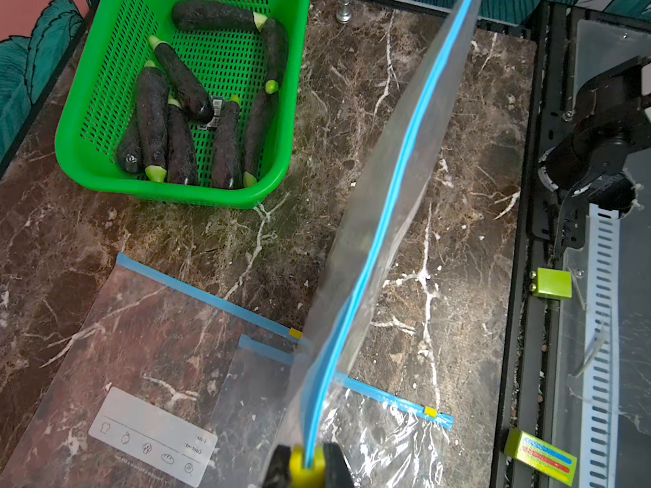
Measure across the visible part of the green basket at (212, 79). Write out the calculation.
Physical span ≈ 26.7 cm
Opposite edges: (79, 64), (297, 90)
Span in the image = √((297 − 79)² + (90 − 64)²) = 220 px
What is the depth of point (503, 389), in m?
0.414
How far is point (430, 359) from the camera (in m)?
0.421
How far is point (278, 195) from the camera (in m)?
0.482
